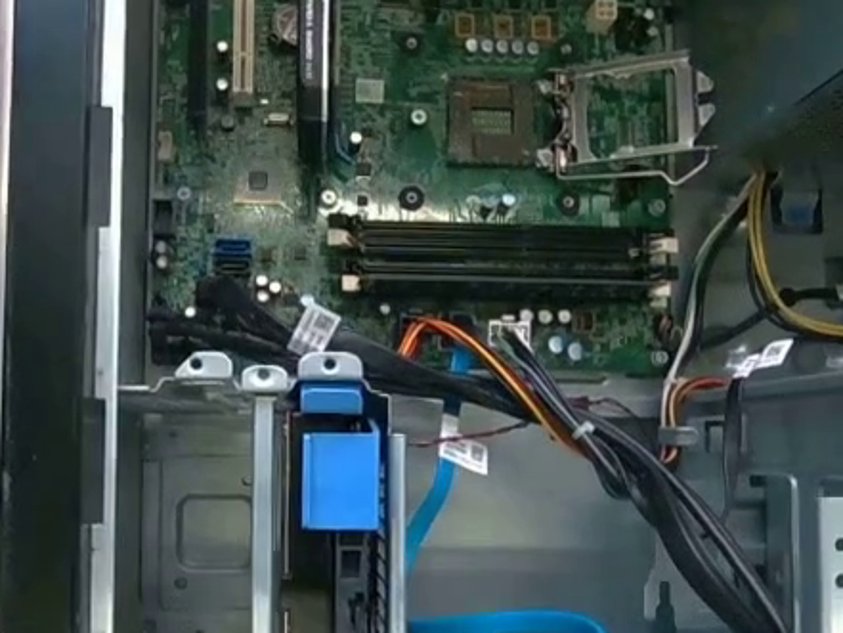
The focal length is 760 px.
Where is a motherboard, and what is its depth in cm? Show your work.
Pixel: (369, 96)
Edge pixels: (155, 156), (652, 156)
Size in pixels = 652 - 155 = 497 px
True size ≈ 22.5 cm
Distance from the camera = focal length × true size / size in pixels = 760 × 22.5 / 497 = 34.4 cm
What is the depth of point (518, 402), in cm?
30.2
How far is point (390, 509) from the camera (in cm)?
21.6
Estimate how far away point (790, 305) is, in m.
0.37
